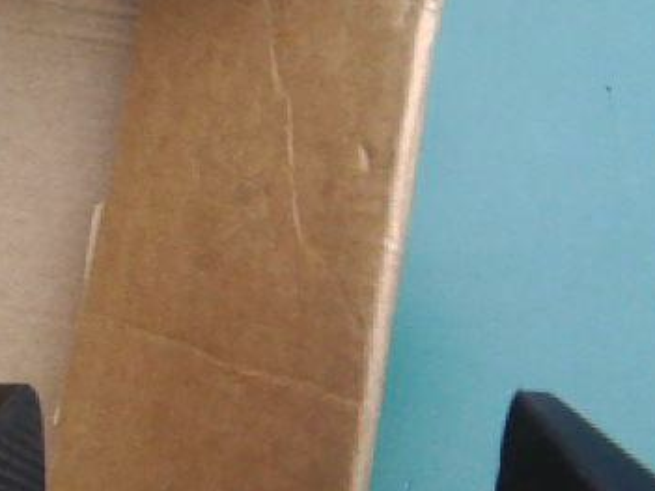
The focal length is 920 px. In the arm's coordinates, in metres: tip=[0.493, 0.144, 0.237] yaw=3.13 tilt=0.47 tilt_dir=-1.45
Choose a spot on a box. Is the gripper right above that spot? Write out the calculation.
Box: at (45, 112)
Going straight down, the gripper lands at: (295, 376)
Gap right in the image ≈ -0.071 m
Gap up in the image ≈ 0.071 m
Image right, in the arm's axes = (cos(yaw), sin(yaw)) = (cos(3.13), sin(3.13)) = (-1.000, 0.012)
Image up, in the arm's axes = (-sin(yaw), cos(yaw)) = (-0.012, -1.000)
Move = gap right × image right + gap up × image up = -0.071 × (-1.000, 0.012) + 0.071 × (-0.012, -1.000) = (0.070, -0.072) m
New position = tip + move = (0.493, 0.144) + (0.070, -0.072) = (0.563, 0.072) m
Distance to move = √(0.070² + (-0.072)²) = 0.100 m
Lined up (within 0.02 m)? 0.100 ≥ 0.02, so no
